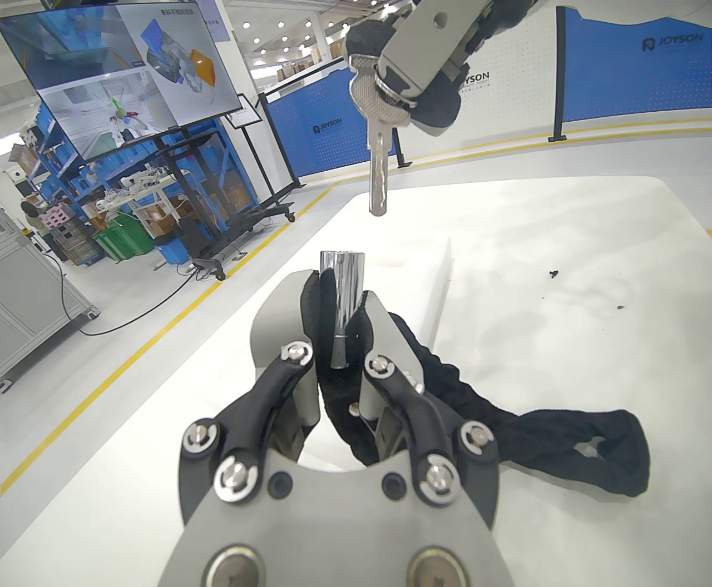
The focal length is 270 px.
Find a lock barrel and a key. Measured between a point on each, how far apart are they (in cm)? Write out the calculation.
Lock barrel: at (343, 267), depth: about 11.4 cm
Key: at (378, 167), depth: about 11.0 cm
Gap across the image: about 4.4 cm
Depth gap = 11.4 - 11.0 = 0.4 cm
Total distance = sqrt(gap across the image^2 + depth gap^2) = sqrt(4.4^2 + 0.4^2) = 4.4 cm
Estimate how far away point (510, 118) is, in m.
2.285
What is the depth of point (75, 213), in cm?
396.3
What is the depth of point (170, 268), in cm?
273.0
